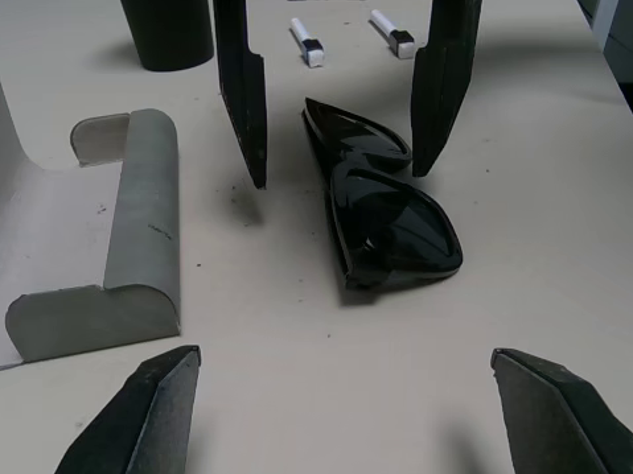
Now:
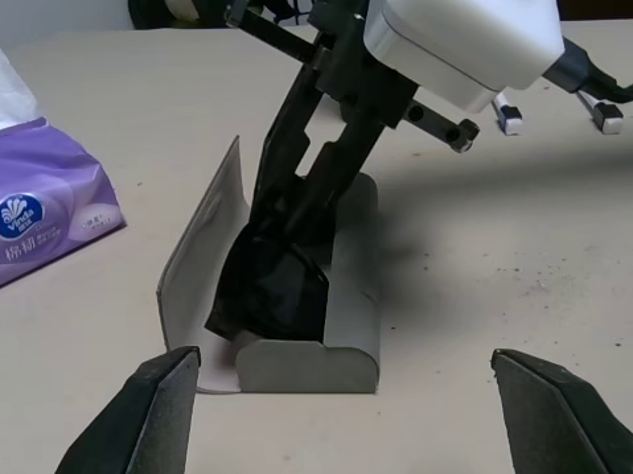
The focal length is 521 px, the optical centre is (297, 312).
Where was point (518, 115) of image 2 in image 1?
[319, 46]
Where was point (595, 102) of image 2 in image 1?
[389, 29]
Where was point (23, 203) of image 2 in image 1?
out of view
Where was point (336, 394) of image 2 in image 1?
[133, 343]
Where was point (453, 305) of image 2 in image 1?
[261, 232]
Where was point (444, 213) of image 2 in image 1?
hidden
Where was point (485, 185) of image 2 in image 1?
[291, 115]
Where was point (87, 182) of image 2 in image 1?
out of view
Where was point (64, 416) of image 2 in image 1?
out of view
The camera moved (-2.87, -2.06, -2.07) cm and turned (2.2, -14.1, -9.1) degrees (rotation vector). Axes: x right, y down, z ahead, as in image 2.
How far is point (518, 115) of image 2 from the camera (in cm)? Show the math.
In image 1: (319, 46)
Lens distortion: small
With the camera's turn undone = (319, 46) rotated by (-2.2, 14.1, 9.1) degrees = (492, 75)
Disparity in y = 75 - 115 = -40 px
Pixels from centre = 75 - 312 = -237 px
Depth = (focal length × move down - pixels from centre × move ahead) / disparity = (521 × (-2.06) - (-237) × (-2.07)) / (-40) = (-1073.26 - 490.59) / (-40) = -1563.85 / (-40) = 39.1 cm
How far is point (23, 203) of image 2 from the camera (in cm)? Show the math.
In image 1: out of view, so can't triangulate
Estimated depth ≈ 30.0 cm
